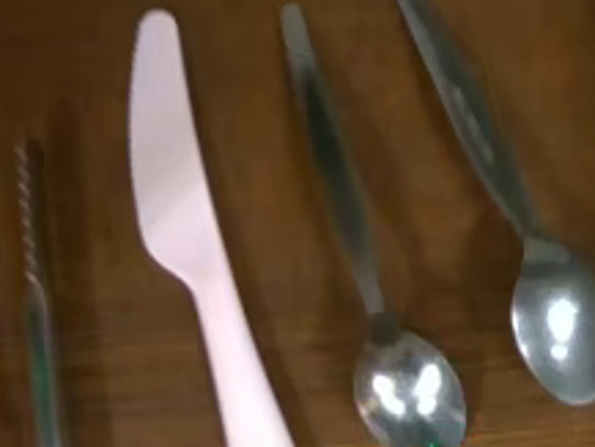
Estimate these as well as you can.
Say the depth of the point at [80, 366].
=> Approximately 27.0 centimeters.
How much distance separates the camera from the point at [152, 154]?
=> Roughly 27.0 centimeters.
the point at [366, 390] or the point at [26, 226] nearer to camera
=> That's the point at [366, 390].
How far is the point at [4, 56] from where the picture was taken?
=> Depth: 29.0 centimeters.
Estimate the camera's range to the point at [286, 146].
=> Looks like 26.2 centimeters.
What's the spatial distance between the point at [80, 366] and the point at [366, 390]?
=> Close to 8.4 centimeters.
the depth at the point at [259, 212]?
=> Close to 26.2 centimeters.
